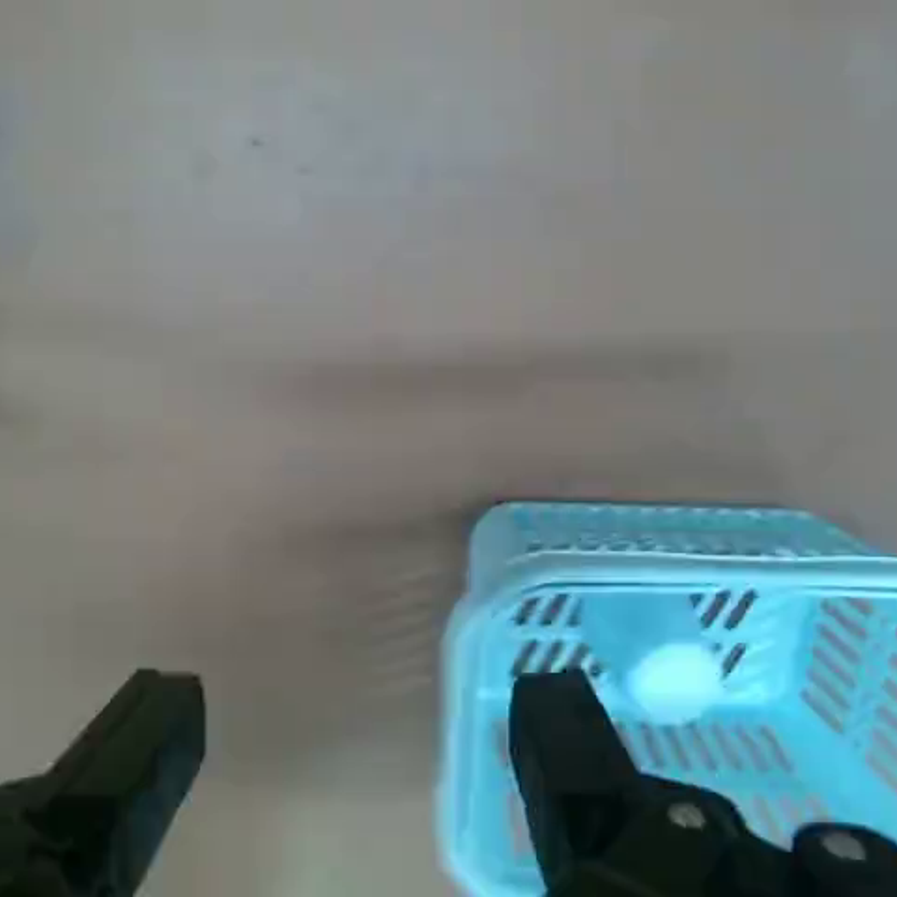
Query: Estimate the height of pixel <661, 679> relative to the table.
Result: 9.1 centimetres
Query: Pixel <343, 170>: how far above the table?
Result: 0.0 centimetres
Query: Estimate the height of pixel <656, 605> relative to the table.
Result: 4.0 centimetres
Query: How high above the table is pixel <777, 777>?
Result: 6.8 centimetres
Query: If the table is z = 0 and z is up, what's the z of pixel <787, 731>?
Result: 3.4 centimetres
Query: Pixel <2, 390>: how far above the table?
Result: 0.0 centimetres
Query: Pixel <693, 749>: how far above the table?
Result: 4.5 centimetres
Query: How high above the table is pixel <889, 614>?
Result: 7.8 centimetres
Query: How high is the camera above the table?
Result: 44.9 centimetres
